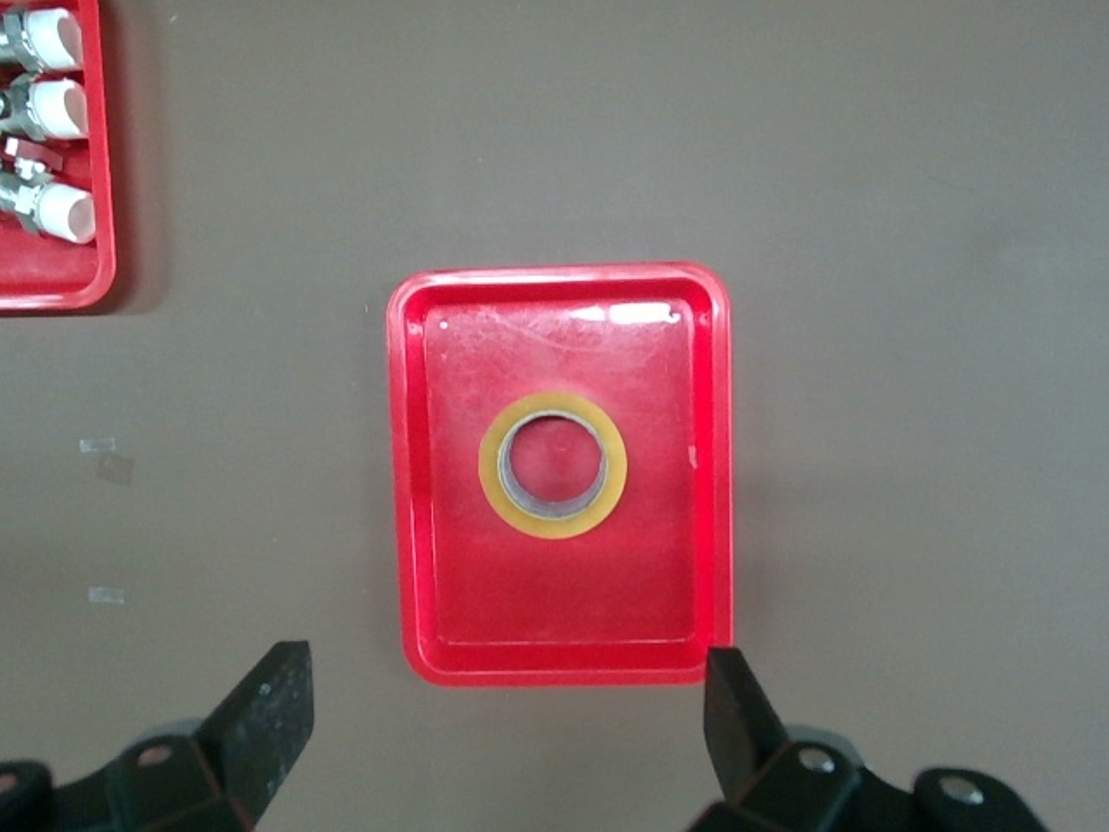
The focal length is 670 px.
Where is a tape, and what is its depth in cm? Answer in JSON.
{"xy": [541, 519], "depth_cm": 51.1}
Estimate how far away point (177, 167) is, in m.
0.55
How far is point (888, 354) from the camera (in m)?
0.54
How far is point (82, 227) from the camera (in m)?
0.53
